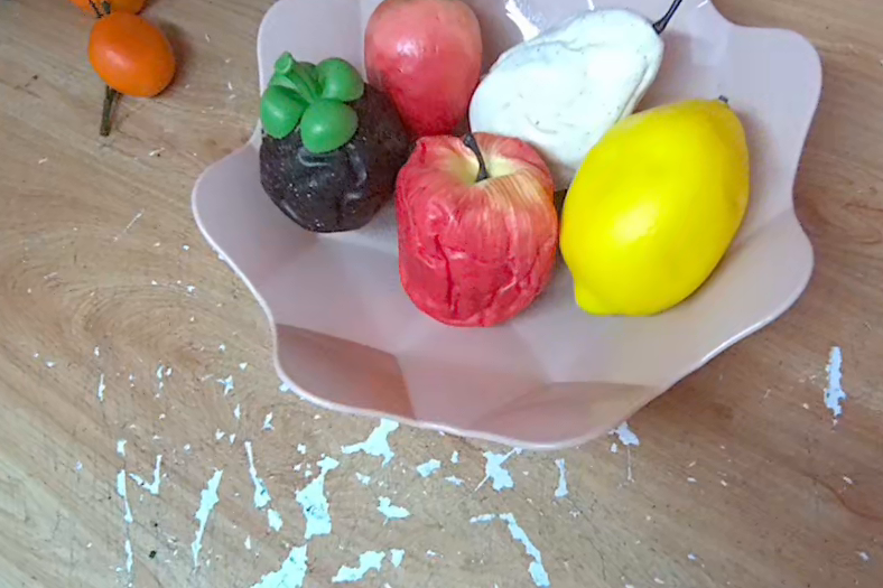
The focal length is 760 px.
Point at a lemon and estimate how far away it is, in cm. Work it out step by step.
Position in the image: (653, 213)
Edges: (564, 207), (745, 207)
Size in the image = 745 - 564 = 181 px
Physical size: about 6.7 cm
Distance = focal length * physical size / size in the image = 760 * 6.7 / 181 = 28.1 cm
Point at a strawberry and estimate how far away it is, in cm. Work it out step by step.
Position in the image: (421, 31)
Edges: (364, 40), (481, 40)
Size in the image = 481 - 364 = 117 px
Physical size: about 5.0 cm
Distance = focal length * physical size / size in the image = 760 * 5.0 / 117 = 32.5 cm
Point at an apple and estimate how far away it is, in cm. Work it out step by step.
Position in the image: (474, 185)
Edges: (398, 233), (558, 228)
Size in the image = sqrt((558 - 398)^2 + (233 - 228)^2) = 160 px
Physical size: about 6.2 cm
Distance = focal length * physical size / size in the image = 760 * 6.2 / 160 = 29.4 cm
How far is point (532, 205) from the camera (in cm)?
28.9
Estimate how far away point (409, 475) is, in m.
0.32
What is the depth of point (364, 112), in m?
0.30
